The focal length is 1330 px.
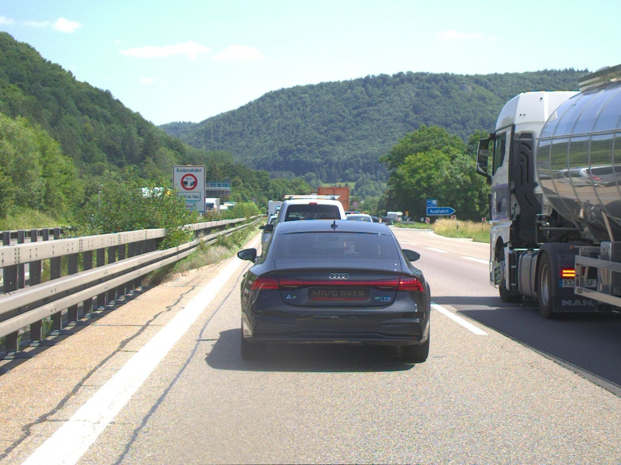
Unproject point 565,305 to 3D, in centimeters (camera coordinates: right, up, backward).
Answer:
(359, -103, -1873)

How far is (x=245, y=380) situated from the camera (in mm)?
11780

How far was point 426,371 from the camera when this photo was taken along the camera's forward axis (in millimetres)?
12752

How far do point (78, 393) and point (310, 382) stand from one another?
207 cm

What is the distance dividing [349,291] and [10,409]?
11.5 feet

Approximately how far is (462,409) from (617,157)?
7019 millimetres

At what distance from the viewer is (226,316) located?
62.9 ft

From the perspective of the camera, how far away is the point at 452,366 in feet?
42.6

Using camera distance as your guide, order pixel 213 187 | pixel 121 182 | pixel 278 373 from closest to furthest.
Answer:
pixel 278 373
pixel 121 182
pixel 213 187

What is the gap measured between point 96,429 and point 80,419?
41cm

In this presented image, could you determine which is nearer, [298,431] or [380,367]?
[298,431]

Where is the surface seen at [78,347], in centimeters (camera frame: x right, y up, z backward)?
(-255, -125, -1458)

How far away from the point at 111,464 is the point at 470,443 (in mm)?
2372

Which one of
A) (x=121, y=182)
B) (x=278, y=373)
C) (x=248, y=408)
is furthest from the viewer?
(x=121, y=182)

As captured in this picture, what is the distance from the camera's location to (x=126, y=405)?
34.0ft

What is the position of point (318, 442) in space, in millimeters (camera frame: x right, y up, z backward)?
(54, -1373, -8744)

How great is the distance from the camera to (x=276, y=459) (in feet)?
26.7

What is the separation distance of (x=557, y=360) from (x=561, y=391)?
2.42 meters

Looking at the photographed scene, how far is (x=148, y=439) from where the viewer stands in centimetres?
877

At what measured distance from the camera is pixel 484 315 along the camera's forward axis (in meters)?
19.8

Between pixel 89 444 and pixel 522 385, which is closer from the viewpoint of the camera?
pixel 89 444

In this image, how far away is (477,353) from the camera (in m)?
14.3

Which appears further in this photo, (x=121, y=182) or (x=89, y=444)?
(x=121, y=182)
